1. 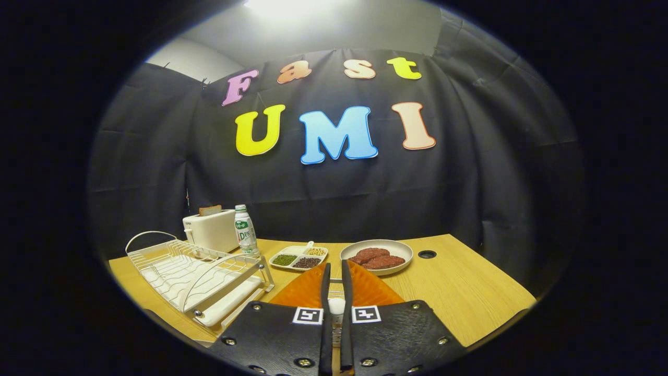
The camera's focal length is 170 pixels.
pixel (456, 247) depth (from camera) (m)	0.395
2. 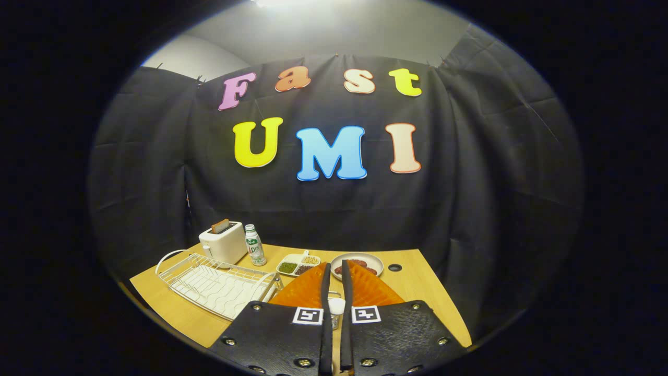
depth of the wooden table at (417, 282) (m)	0.445
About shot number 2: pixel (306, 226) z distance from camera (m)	0.838
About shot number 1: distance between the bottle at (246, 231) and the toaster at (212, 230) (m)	0.118
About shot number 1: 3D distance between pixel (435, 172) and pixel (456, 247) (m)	0.387
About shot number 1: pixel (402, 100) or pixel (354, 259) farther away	pixel (402, 100)
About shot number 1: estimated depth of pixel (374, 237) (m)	0.694
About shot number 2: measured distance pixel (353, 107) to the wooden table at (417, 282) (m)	0.882
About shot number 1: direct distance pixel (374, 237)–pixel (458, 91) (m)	0.951
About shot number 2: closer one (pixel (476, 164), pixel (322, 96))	pixel (476, 164)
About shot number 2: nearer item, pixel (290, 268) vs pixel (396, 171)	pixel (290, 268)
